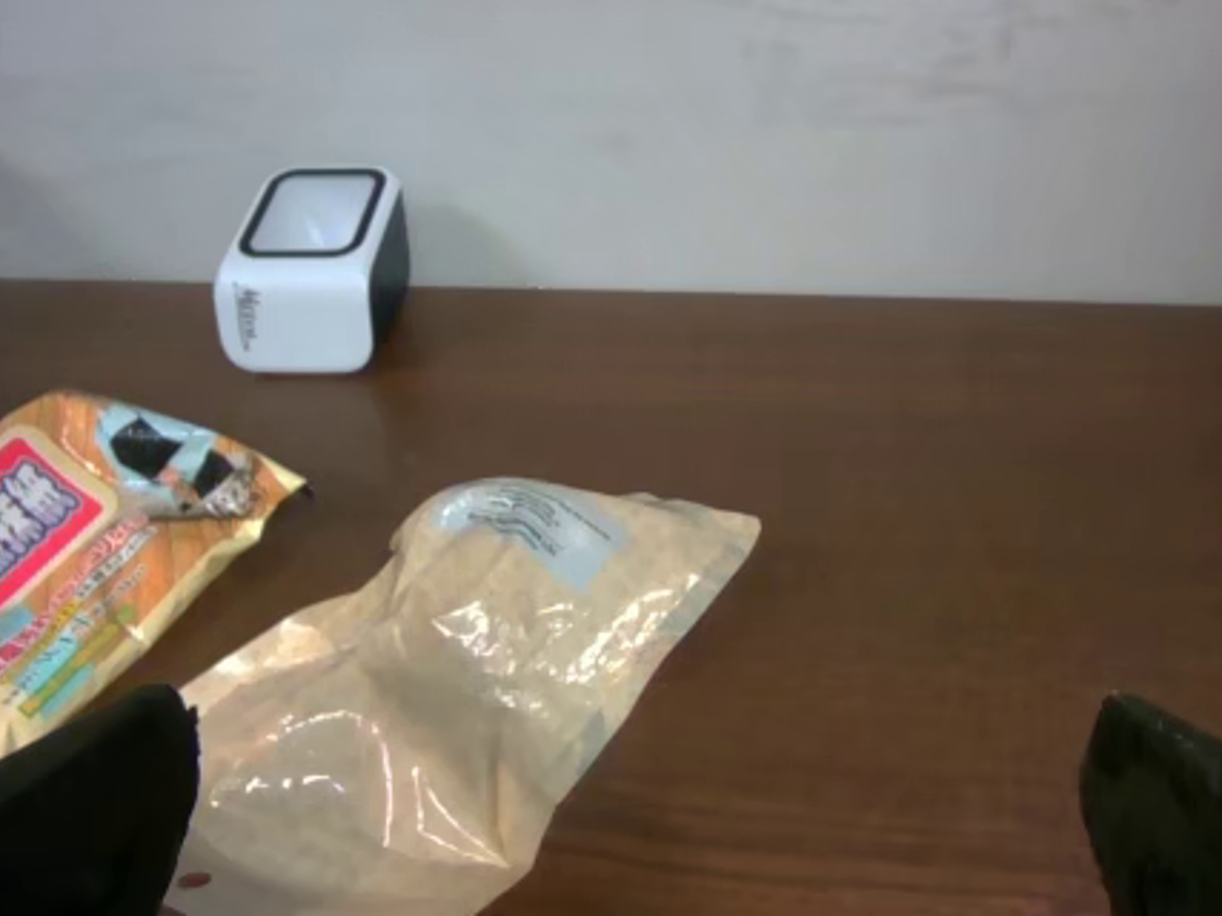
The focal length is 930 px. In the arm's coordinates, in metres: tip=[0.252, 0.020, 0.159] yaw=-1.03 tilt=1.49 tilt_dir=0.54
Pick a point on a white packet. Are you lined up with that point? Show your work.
White packet: at (410, 717)
Spot straight below the gripper: below the image
Gap right in the image ≈ -0.075 m
Gap up in the image ≈ 0.137 m
Image right, in the arm's axes = (cos(yaw), sin(yaw)) = (cos(-1.03), sin(-1.03)) = (0.515, -0.857)
Image up, in the arm's axes = (-sin(yaw), cos(yaw)) = (0.857, 0.515)
Move = gap right × image right + gap up × image up = -0.075 × (0.515, -0.857) + 0.137 × (0.857, 0.515) = (0.079, 0.135) m
New position = tip + move = (0.252, 0.020) + (0.079, 0.135) = (0.331, 0.155) m
Length of the move = √(0.079² + 0.135²) = 0.156 m
Lined up (within 0.02 m)? 0.156 ≥ 0.02, so no
